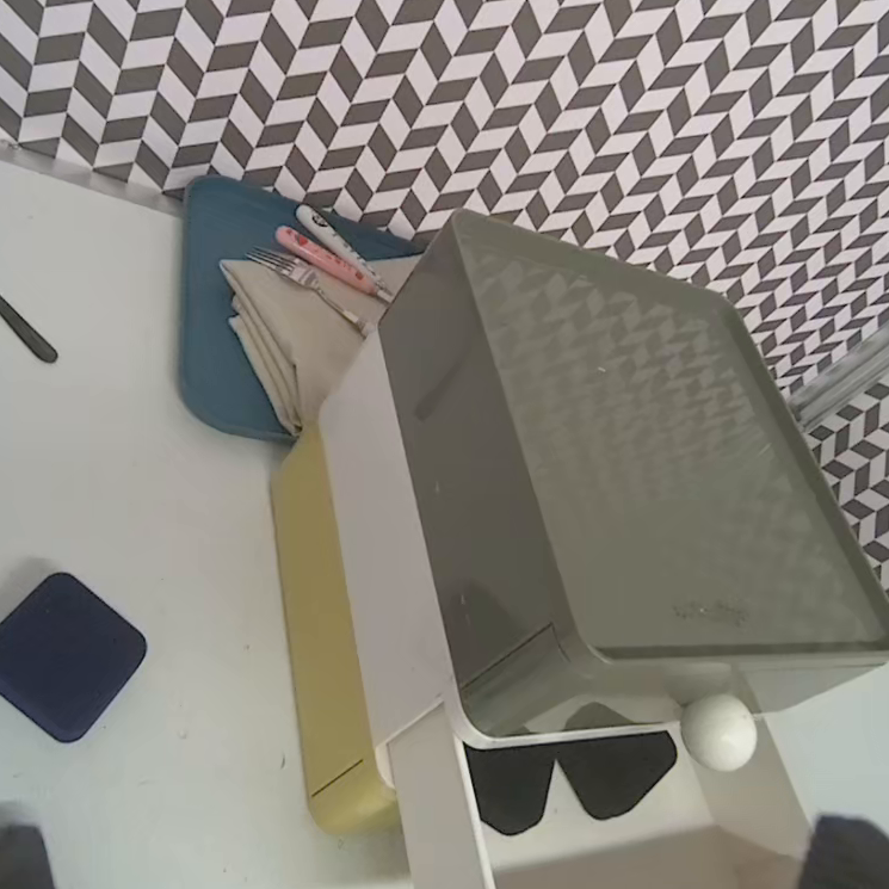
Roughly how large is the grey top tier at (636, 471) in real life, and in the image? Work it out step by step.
Physical span ≈ 20.0 cm
Edges: (587, 252), (682, 674)
Span in the image = sqrt((682 - 587)^2 + (674 - 252)^2) = 433 px
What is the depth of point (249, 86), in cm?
55.4
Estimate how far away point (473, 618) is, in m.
0.307
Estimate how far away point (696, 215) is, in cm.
72.7
